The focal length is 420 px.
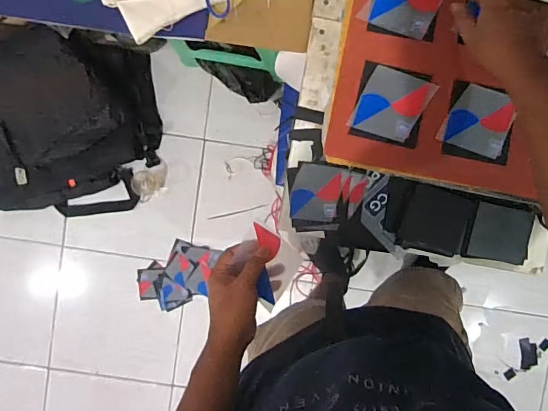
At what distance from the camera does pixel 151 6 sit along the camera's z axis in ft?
2.275

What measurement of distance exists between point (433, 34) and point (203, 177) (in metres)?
0.939

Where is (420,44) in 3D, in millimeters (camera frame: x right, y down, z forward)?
(195, -214, 530)

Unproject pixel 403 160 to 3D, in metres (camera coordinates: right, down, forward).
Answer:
(0.173, -0.060, 0.541)

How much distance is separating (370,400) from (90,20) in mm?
737

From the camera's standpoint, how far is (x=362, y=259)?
4.261 ft

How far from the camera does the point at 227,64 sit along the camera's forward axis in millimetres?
1239

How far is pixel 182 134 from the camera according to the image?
4.392 feet

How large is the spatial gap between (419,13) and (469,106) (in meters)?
0.139

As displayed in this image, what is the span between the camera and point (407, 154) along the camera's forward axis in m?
0.538

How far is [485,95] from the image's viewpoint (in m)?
0.523

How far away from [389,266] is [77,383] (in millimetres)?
1109

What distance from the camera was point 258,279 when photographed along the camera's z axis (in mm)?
551

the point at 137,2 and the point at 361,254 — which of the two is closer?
the point at 137,2

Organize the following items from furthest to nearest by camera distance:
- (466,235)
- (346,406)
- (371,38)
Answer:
(466,235) > (371,38) > (346,406)

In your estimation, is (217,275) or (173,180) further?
(173,180)

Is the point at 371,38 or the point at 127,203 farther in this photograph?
the point at 127,203

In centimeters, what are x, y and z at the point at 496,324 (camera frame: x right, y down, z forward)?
(71.9, 38.6, 128.7)

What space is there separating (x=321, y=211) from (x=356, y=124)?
196 millimetres

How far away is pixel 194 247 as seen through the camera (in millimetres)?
1354

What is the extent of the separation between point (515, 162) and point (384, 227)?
23.8cm

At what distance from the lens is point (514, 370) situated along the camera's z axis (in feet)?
4.166

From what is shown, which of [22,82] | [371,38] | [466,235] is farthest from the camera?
[22,82]
